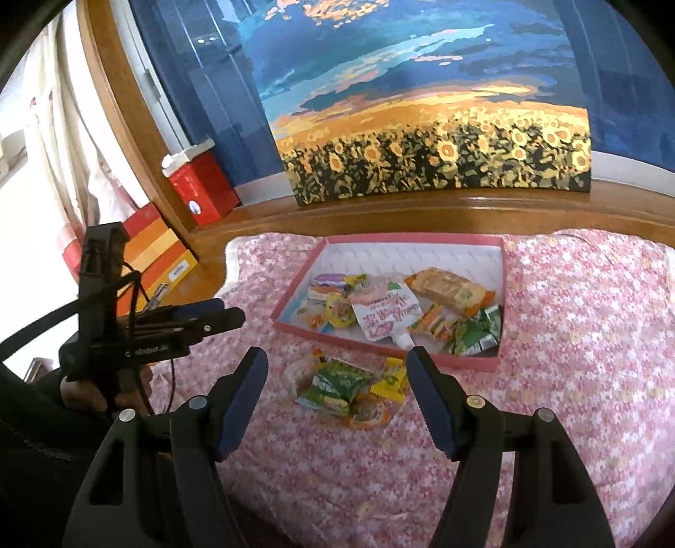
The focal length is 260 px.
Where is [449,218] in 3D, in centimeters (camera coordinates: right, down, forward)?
(15.1, -8.7, 32.4)

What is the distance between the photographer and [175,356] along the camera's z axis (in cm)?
15.0

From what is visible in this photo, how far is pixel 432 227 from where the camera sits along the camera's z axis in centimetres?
34.4

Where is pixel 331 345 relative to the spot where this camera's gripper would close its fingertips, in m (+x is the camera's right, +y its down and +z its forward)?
(-0.009, 0.039, 0.174)

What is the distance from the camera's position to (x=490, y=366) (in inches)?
7.87

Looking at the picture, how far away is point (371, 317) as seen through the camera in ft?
0.914

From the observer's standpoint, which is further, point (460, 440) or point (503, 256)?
point (503, 256)

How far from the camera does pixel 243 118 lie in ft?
1.684

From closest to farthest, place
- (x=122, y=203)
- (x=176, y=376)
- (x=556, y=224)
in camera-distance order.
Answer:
(x=556, y=224) → (x=176, y=376) → (x=122, y=203)

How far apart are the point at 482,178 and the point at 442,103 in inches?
4.54

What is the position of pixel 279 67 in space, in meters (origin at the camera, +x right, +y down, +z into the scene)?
(-0.094, -0.344, 0.302)

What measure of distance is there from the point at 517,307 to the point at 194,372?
45.7cm

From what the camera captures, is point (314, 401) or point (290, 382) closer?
point (314, 401)

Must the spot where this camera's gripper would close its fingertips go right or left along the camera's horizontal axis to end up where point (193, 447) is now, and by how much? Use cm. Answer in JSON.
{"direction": "left", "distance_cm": 3.9}

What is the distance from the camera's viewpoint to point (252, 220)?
0.526 metres

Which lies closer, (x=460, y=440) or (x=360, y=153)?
(x=460, y=440)

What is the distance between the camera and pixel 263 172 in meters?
0.596

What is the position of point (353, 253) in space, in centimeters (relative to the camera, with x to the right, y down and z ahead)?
(2.4, -4.8, 42.0)

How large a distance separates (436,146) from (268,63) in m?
0.302

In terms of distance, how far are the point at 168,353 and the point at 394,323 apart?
214mm

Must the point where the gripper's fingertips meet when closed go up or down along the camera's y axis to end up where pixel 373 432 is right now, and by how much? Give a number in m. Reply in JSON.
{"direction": "down", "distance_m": 0.102}

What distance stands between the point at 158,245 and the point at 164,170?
22.0cm

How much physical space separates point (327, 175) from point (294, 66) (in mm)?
198

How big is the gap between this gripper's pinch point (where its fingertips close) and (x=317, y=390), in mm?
130

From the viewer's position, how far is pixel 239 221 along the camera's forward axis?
55.4 cm

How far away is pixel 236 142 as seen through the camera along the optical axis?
568 millimetres

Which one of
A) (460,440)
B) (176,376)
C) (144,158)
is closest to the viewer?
(460,440)
